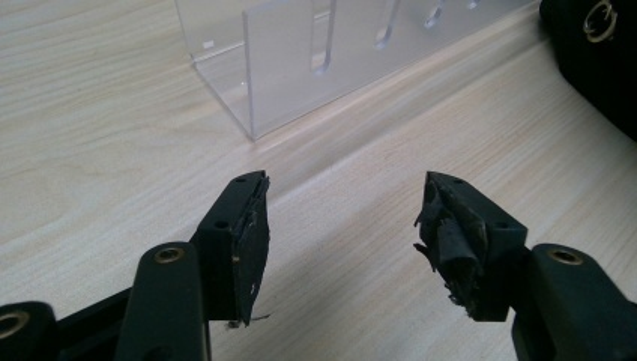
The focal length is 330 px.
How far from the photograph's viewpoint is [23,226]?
130mm

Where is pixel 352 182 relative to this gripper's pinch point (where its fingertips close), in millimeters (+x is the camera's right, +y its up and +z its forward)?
(7, 6, 46)

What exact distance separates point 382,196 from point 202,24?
130 mm

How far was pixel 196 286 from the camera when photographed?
0.195 ft

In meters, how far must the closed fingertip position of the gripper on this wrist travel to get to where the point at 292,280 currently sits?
0.043

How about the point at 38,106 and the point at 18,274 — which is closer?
the point at 18,274

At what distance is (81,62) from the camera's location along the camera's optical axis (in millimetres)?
178

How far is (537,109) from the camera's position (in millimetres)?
205

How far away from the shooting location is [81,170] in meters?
0.145

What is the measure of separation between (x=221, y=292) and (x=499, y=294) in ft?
0.206

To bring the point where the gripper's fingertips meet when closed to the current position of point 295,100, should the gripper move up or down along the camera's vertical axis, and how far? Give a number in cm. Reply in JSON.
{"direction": "up", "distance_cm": 4.6}

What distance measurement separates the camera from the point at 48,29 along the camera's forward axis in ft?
0.615

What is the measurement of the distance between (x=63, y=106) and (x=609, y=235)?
0.281m

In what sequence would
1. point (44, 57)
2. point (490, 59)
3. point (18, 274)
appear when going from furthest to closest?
point (490, 59), point (44, 57), point (18, 274)

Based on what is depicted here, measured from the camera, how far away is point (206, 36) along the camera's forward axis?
181 millimetres

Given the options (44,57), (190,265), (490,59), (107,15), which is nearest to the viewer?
(190,265)

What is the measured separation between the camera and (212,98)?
17.6cm

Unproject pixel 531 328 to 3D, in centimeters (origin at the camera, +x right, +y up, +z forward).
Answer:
(4.3, -3.0, 6.5)

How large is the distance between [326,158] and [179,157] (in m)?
0.071

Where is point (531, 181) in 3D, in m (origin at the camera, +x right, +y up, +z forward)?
(0.114, 0.000, 0.174)

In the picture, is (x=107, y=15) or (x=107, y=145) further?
(x=107, y=15)

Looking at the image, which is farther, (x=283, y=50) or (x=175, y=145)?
(x=175, y=145)

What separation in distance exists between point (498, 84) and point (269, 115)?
0.155 metres

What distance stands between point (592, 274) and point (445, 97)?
0.514 ft

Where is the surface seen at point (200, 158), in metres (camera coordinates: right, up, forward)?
(-0.057, 0.011, 0.156)

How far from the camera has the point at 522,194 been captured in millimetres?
169

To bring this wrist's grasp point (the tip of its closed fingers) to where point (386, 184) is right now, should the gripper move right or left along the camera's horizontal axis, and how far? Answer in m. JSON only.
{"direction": "right", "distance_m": 0.024}
